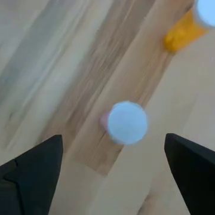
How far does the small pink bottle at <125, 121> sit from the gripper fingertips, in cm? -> 2.2 cm
